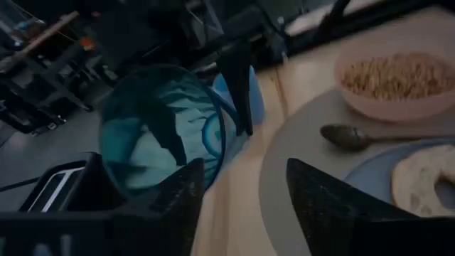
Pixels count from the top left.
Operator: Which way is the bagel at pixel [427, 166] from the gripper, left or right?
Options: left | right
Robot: right
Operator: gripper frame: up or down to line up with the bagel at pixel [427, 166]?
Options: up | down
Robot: down
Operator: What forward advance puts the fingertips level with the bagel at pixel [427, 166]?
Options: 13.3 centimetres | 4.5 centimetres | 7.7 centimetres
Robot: 13.3 centimetres
